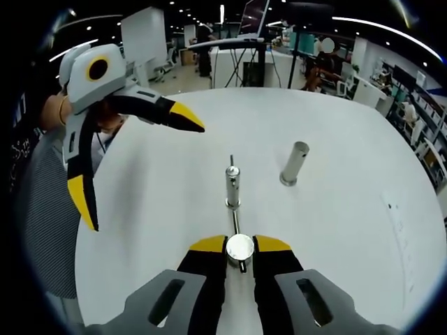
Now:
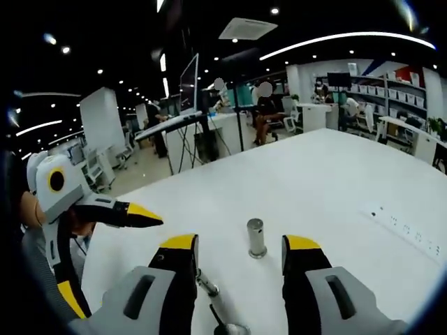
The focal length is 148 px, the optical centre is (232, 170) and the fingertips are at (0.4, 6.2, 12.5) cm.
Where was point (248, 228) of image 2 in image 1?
[294, 148]
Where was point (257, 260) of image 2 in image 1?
[285, 187]
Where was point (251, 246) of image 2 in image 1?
[285, 171]
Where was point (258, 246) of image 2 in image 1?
[292, 172]
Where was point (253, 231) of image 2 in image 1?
[298, 153]
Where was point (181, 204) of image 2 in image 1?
[224, 116]
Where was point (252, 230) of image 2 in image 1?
[297, 152]
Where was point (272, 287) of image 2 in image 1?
[294, 217]
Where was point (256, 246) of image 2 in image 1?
[290, 172]
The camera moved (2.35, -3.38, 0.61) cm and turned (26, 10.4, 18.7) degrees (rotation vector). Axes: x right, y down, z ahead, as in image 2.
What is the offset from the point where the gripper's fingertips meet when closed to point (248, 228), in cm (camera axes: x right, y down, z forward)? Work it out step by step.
In image 1: (294, 148)
Lens distortion: too large to triangulate
Depth ≈ 16.1 cm
Right of the camera ≈ 1.8 cm
Down from the camera ≈ 6.7 cm
From the fingertips = (right, down, depth) − fingertips = (1.8, 6.7, 16.1) − (0.4, 6.2, 12.5) = (1.4, 0.5, 3.6) cm
Would the fingertips close on that exact spot? no
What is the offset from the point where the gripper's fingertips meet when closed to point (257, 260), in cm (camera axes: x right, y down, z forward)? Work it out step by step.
In image 1: (285, 187)
Lens distortion: large, but it has little effect on this depth
Without the rotation = (285, 187) rotated by (-26, -10.4, -18.7) degrees = (276, 243)
Shift in x = 276 − 257 = 19 px
Pixels from centre = 276 − 232 = 44 px
Depth = (focal length × move right − pixels from centre × move ahead) ÷ shift = (148 × 2.35 − 44 × 0.61) ÷ 19 = (347.8 − 26.84) ÷ 19 = 320.96 ÷ 19 = 16.9 cm
Right of the camera ≈ 3.2 cm
Down from the camera ≈ 12.1 cm
From the fingertips = (right, down, depth) − fingertips = (3.2, 12.1, 16.9) − (0.4, 6.2, 12.5) = (2.8, 5.9, 4.4) cm
Would the fingertips close on that exact spot? no
